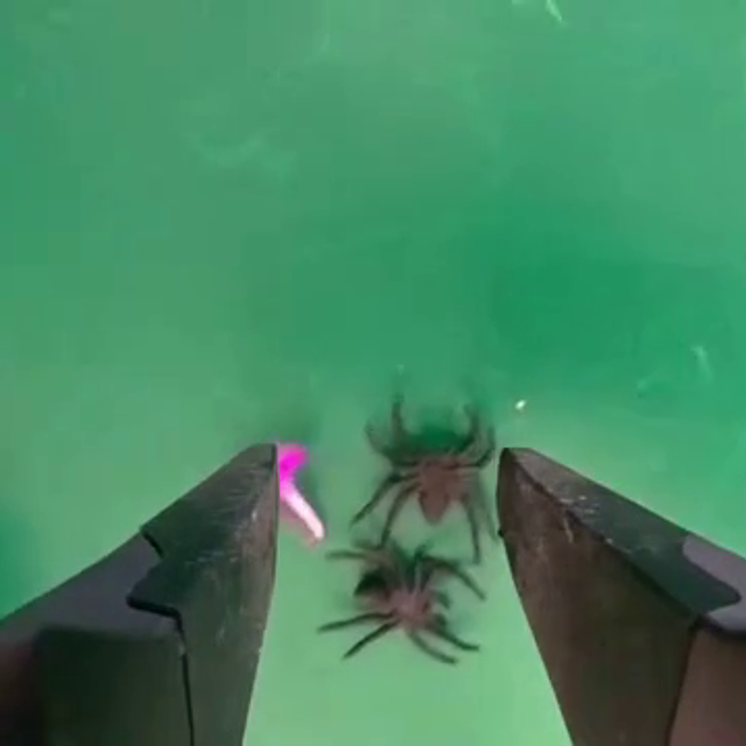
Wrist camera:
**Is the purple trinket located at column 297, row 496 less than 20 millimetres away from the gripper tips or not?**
No

